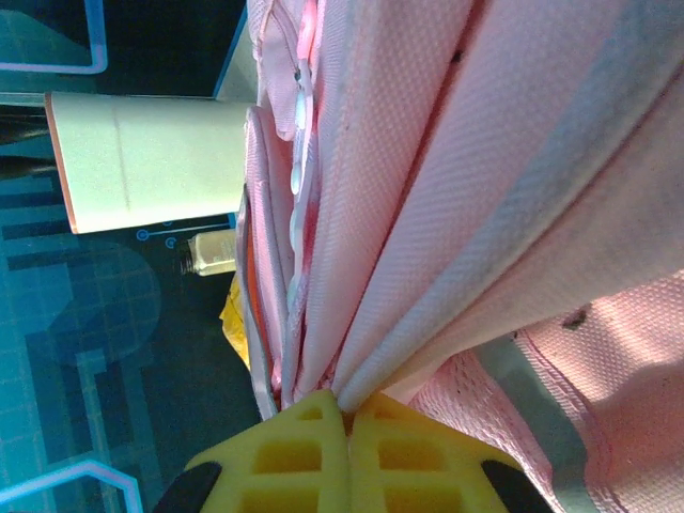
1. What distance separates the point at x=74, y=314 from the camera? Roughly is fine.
I'd estimate 23 inches.
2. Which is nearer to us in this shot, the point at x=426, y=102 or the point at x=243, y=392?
The point at x=426, y=102 is closest.
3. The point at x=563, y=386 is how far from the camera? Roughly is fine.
4 inches or so.
